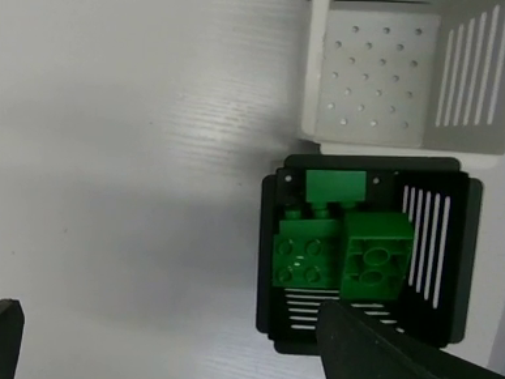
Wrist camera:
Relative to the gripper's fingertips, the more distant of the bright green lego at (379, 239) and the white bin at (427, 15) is the white bin.
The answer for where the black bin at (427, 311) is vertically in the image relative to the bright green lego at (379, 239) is down.
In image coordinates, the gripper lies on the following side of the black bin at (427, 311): left.
